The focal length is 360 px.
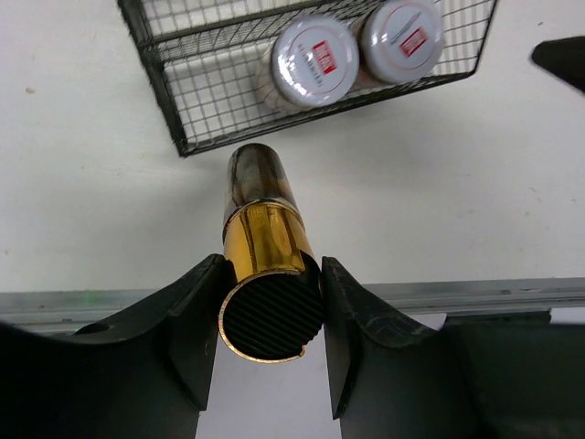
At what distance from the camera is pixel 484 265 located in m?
0.527

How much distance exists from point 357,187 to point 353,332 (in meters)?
0.374

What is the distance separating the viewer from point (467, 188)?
1.567 ft

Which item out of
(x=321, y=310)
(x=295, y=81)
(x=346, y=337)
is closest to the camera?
(x=346, y=337)

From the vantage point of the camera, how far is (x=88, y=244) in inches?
15.05

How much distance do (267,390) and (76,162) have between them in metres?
0.376

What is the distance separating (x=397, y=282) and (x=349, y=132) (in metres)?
0.221

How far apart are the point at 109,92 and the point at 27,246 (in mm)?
180

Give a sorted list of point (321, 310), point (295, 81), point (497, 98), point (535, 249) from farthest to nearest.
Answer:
point (535, 249)
point (497, 98)
point (295, 81)
point (321, 310)

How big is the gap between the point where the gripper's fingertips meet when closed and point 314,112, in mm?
195

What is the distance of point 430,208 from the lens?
473 millimetres

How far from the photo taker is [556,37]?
17.28 inches

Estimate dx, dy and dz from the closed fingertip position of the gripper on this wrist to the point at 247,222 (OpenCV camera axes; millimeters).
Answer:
(-11, -17, 8)

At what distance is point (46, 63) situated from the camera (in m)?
0.323

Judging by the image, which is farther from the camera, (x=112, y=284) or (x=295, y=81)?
(x=112, y=284)

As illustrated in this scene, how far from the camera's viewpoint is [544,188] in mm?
510

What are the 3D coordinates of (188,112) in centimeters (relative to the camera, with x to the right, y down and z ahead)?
(-9.9, -11.2, 36.4)

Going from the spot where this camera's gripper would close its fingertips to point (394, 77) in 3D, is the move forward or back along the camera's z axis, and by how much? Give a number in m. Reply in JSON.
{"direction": "forward", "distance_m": 0.122}

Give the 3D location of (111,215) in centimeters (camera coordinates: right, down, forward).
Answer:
(-18.5, -0.8, 37.8)

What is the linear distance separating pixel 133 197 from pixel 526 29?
0.497 m

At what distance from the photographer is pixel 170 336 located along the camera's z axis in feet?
0.260

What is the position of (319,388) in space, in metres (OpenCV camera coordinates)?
(0.049, 0.240, 0.519)

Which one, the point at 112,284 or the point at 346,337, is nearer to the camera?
the point at 346,337

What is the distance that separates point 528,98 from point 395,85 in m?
0.270

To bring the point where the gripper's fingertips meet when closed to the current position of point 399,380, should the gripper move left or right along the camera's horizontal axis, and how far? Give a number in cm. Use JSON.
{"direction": "right", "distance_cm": 2.2}

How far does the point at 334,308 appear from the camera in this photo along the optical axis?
10.7cm

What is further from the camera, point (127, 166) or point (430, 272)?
point (430, 272)
